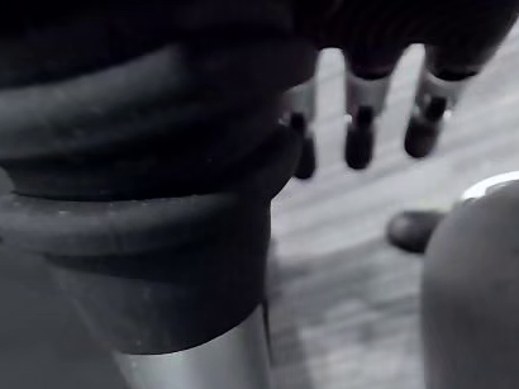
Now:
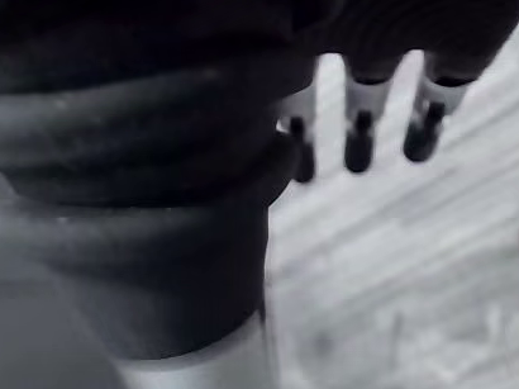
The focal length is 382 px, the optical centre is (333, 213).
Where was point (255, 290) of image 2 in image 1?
on the gripper
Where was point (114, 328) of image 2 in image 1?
on the gripper
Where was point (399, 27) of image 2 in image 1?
on the gripper
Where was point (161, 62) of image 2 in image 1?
on the gripper
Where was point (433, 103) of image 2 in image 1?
on the gripper
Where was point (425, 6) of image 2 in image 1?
on the gripper
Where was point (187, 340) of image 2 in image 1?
on the gripper
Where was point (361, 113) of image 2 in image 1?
on the gripper
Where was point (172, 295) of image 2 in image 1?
on the gripper
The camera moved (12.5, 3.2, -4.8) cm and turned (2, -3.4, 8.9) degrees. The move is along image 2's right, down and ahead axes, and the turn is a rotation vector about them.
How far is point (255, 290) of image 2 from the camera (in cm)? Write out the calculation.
Same point in image 1: it moves with the camera, so can't triangulate
Depth ≈ 7.2 cm
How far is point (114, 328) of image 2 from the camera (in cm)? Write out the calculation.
Same point in image 1: it moves with the camera, so can't triangulate
Depth ≈ 6.3 cm
